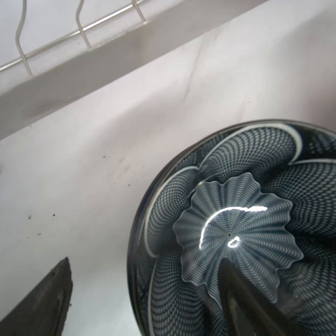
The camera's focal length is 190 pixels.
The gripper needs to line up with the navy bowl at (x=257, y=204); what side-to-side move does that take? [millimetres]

71 to the right

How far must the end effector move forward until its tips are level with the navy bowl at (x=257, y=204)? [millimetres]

32

